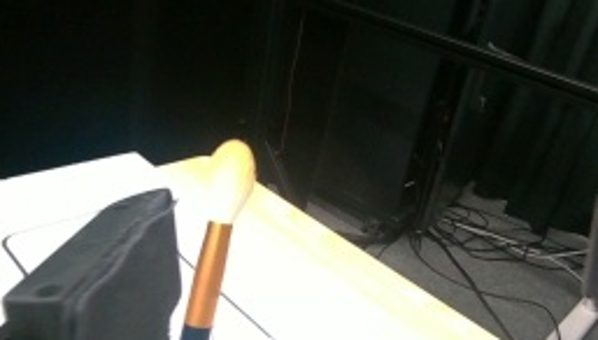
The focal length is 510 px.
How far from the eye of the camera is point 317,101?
5.112 feet

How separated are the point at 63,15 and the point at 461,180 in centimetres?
142.4

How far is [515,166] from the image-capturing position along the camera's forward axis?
199.8 cm

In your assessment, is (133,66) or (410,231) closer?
(133,66)

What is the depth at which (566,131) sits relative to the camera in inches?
69.54

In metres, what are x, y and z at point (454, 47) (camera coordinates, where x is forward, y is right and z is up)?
(1.027, 0.323, 0.252)

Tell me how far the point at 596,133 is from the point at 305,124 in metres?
1.05

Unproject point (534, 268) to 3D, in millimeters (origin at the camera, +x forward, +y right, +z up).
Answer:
(1726, 837, -352)

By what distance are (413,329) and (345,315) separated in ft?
0.21

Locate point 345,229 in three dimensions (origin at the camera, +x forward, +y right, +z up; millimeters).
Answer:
(1679, 159, -199)

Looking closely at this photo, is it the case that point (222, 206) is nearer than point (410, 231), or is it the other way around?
point (222, 206)

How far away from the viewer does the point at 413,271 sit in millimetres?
1593

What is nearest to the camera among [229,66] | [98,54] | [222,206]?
[222,206]

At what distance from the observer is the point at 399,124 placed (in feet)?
4.97

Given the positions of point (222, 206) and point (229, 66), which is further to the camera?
point (229, 66)

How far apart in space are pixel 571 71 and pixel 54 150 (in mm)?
1638

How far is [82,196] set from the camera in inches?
17.94

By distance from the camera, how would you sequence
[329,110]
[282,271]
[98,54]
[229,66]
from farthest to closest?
1. [329,110]
2. [229,66]
3. [98,54]
4. [282,271]

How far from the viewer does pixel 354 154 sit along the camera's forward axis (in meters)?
1.64

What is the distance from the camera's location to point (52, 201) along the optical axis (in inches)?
17.35

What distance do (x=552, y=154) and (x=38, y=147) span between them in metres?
1.67

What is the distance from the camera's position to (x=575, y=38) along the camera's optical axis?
170.5 cm

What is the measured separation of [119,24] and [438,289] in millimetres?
1145
